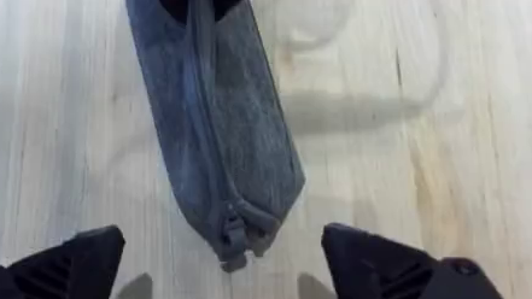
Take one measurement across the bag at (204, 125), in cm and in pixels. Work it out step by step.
Actual size ≈ 7.9 cm
Edges: (159, 140), (280, 102)
Apparent size = √((280 − 159)² + (140 − 102)²) = 127 px
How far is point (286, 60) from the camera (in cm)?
32.8
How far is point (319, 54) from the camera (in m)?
0.330
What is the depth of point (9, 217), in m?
0.296
